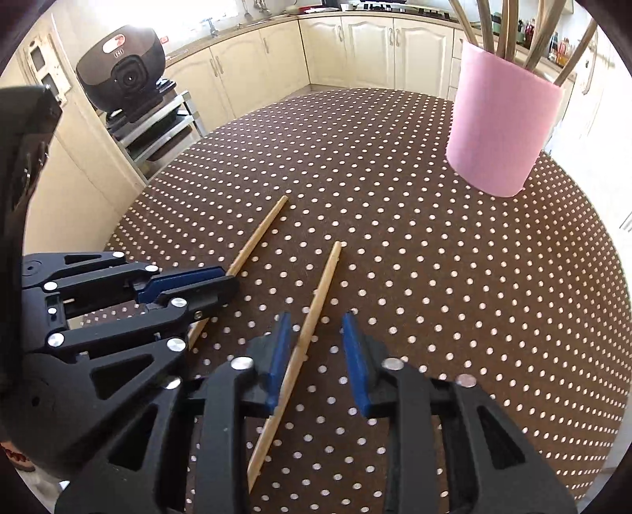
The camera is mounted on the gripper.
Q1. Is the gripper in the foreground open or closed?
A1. The gripper in the foreground is open.

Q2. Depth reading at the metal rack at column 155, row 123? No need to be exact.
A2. The metal rack at column 155, row 123 sits about 57 cm away.

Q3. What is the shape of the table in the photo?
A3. The table is round.

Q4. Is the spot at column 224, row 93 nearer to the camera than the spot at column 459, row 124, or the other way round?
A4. Looks like the spot at column 459, row 124.

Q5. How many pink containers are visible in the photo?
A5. One pink container.

